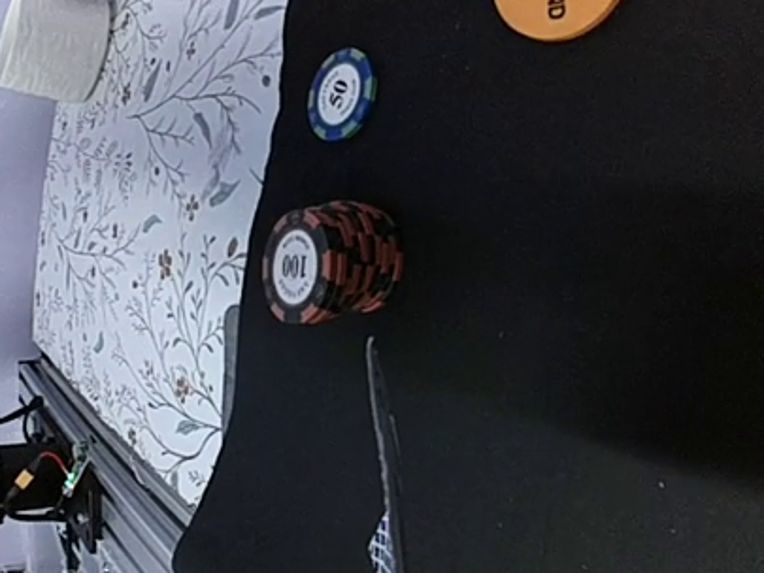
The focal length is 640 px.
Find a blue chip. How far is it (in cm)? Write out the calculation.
Position in the image: (342, 93)
Opposite edges: (320, 138), (363, 53)
Span in the image = sqrt((363 - 320)^2 + (138 - 53)^2) = 95 px
True span: about 3.9 cm
Distance from the camera = focal length * true span / span in the image = 640 * 3.9 / 95 = 26.3 cm
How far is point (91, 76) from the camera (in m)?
0.481
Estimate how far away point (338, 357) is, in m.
0.250
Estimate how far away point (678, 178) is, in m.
0.157
